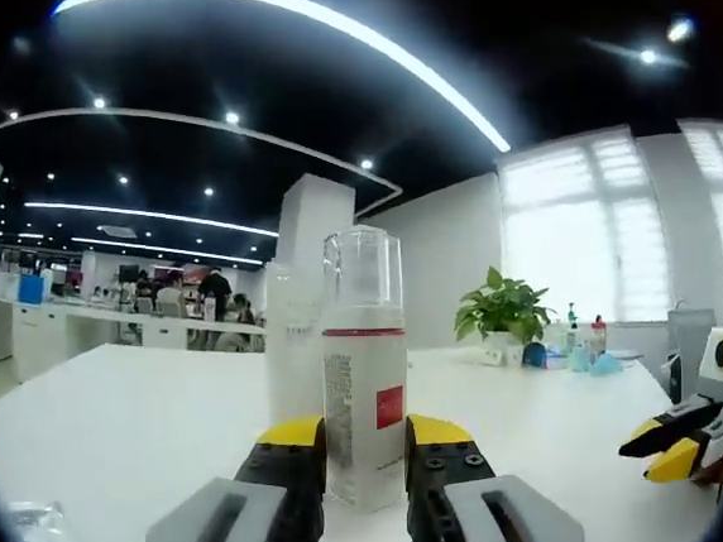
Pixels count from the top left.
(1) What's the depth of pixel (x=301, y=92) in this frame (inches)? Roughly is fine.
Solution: 72 in
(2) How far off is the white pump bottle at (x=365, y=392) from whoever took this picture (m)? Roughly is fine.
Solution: 0.09 m
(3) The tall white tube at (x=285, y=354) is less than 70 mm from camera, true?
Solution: no
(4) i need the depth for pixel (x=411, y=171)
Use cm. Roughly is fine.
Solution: 277 cm
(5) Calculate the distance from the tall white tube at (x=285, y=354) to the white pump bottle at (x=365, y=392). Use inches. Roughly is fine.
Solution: 4 in
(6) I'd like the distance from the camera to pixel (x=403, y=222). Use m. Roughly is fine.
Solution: 3.27 m
